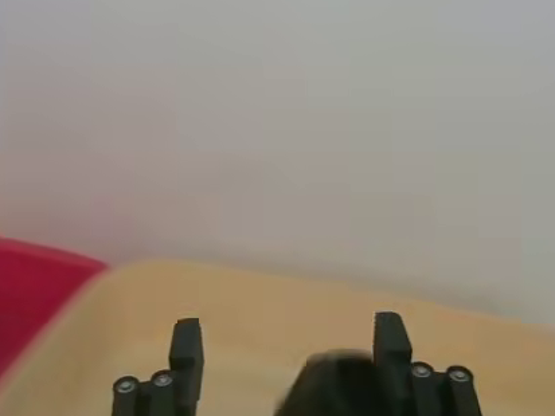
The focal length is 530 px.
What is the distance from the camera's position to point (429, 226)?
0.430 meters

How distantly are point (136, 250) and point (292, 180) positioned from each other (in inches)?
6.36

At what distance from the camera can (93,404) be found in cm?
36.2

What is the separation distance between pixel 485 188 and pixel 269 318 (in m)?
0.194

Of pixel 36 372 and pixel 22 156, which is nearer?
pixel 36 372

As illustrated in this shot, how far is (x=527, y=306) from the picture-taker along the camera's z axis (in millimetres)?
446

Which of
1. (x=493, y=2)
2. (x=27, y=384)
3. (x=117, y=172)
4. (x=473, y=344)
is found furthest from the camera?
(x=117, y=172)

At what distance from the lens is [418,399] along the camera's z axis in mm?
138

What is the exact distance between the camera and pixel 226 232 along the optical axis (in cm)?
46.0

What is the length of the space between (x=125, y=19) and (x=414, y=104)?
0.225m

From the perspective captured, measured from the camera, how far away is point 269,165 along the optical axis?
1.407 feet

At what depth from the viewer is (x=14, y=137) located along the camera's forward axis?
0.452 meters

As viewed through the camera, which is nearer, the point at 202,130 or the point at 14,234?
the point at 202,130

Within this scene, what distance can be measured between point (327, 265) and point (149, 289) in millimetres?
151

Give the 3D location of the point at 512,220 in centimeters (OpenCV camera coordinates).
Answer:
(18.4, 1.0, 41.8)

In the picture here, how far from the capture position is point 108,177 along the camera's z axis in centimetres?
45.5

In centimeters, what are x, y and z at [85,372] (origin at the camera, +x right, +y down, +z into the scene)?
(-13.6, 11.7, 36.9)

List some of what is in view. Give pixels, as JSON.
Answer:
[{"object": "garbage bag", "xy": [343, 397]}]
